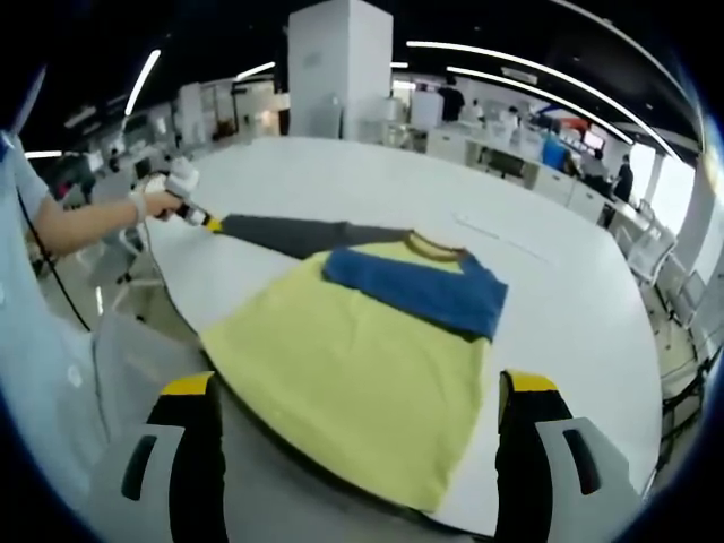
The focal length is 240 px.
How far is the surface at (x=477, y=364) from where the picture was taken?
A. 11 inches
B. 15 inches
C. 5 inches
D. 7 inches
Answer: A.
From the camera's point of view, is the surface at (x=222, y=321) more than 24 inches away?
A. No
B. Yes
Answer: A.
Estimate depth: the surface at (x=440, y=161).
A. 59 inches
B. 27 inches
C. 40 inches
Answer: C.
